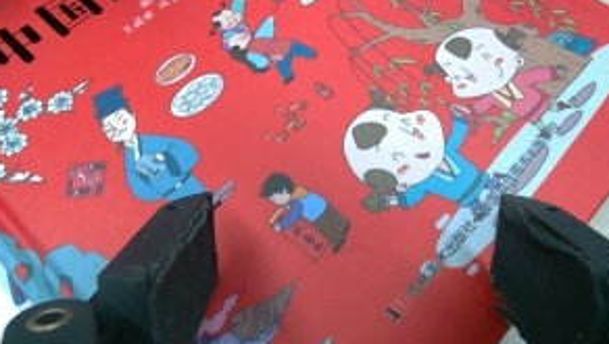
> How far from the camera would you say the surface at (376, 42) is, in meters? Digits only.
0.137
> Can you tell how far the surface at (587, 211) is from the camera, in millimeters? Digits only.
103
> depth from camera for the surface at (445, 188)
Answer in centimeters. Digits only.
11.5
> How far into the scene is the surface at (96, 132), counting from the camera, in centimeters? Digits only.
12.6
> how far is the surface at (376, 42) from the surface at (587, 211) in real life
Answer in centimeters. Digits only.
7.4
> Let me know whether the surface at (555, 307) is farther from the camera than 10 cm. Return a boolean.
false
